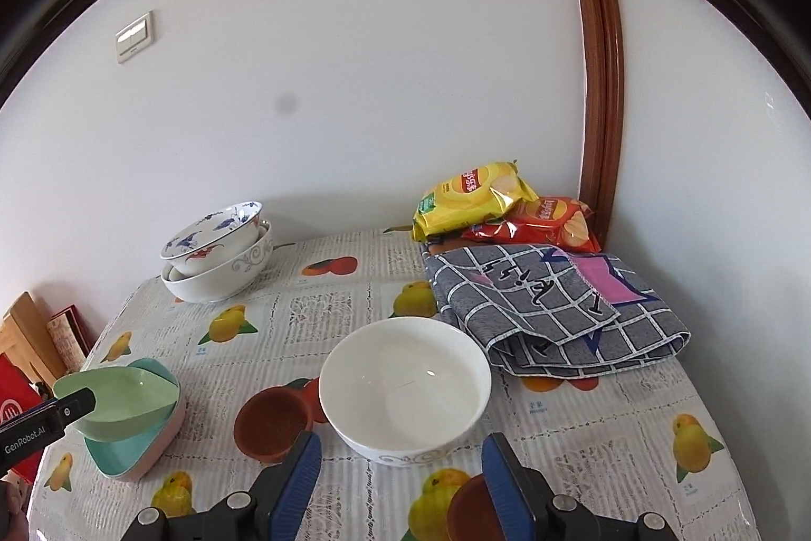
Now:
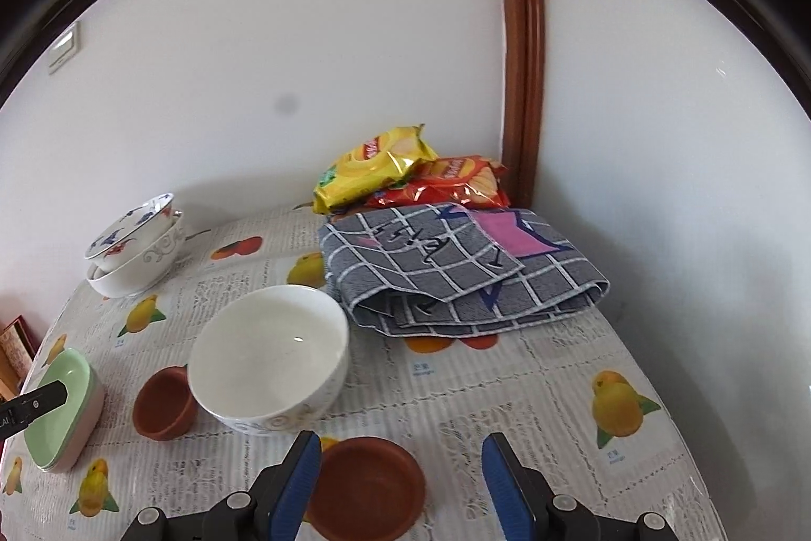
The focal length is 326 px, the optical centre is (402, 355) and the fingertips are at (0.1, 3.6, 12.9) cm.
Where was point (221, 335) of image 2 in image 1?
[350, 362]
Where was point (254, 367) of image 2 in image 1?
[387, 397]
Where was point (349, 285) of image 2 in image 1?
[480, 324]
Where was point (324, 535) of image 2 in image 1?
out of view
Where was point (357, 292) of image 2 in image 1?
[492, 332]
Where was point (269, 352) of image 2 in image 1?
[402, 384]
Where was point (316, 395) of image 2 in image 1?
[465, 430]
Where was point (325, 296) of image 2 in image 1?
[459, 332]
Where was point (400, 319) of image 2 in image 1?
[520, 358]
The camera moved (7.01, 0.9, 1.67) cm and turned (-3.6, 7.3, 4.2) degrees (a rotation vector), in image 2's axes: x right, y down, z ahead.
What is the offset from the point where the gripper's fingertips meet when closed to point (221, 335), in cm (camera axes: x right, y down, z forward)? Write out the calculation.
Match in image 1: (350, 362)
Lens distortion: too large to triangulate
Estimated depth: about 23.0 cm
Right of the camera: about -14.3 cm
Down from the camera: about -1.6 cm
From the fingertips = (right, down, depth) - fingertips = (-14.3, -1.6, 23.0) - (0.1, 3.6, 12.9) = (-14.4, -5.2, 10.1) cm
Would the fingertips close on that exact spot? no
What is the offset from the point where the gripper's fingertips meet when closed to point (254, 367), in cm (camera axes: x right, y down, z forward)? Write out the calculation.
Match in image 1: (387, 397)
Lens distortion: too large to triangulate
Estimated depth: about 25.5 cm
Right of the camera: about -12.5 cm
Down from the camera: about 1.0 cm
From the fingertips = (right, down, depth) - fingertips = (-12.5, 1.0, 25.5) - (0.1, 3.6, 12.9) = (-12.6, -2.6, 12.6) cm
Would the fingertips close on that exact spot? no
